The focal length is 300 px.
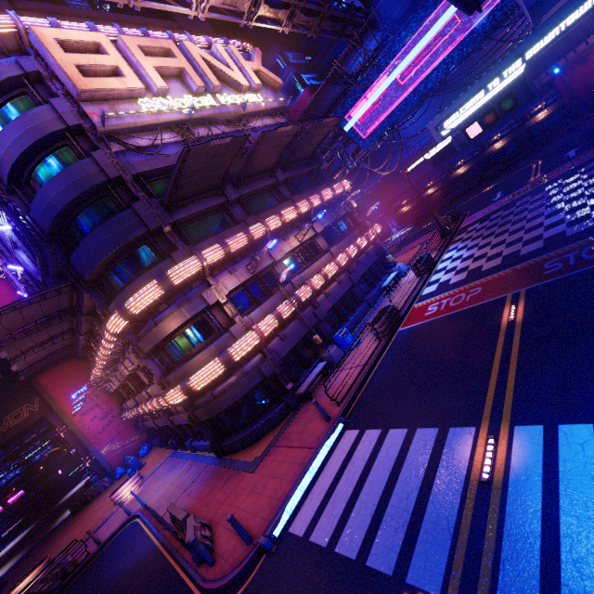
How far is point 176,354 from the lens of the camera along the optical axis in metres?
15.7

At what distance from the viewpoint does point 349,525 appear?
7.59 meters

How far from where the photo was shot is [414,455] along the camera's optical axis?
8180mm

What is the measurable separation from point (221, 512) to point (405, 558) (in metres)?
8.21

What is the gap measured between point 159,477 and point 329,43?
71.6 meters

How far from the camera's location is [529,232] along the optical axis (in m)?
16.1

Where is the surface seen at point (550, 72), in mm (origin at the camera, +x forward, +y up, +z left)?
(34188, 25801, -29220)

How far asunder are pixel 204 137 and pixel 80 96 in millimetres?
6222

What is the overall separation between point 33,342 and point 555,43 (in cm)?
6013

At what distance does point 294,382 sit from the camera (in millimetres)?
16516

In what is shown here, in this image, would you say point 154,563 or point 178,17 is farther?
point 178,17

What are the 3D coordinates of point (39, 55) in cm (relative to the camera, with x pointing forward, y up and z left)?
(1425, 1160, 1236)

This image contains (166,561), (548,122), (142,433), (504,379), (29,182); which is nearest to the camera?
(504,379)

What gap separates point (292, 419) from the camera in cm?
1470

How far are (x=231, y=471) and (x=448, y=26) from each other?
30.7 m

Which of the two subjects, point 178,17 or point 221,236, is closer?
point 221,236

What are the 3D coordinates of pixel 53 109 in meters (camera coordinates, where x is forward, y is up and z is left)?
(14.05, 8.85, 11.53)

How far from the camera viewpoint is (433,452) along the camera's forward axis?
7848 mm

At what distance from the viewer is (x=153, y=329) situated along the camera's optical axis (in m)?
14.7

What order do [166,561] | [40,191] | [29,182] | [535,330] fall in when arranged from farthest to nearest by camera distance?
1. [29,182]
2. [40,191]
3. [166,561]
4. [535,330]

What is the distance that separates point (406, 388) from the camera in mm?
11125

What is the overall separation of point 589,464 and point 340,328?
49.9 feet

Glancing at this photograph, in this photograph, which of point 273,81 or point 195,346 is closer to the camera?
point 195,346
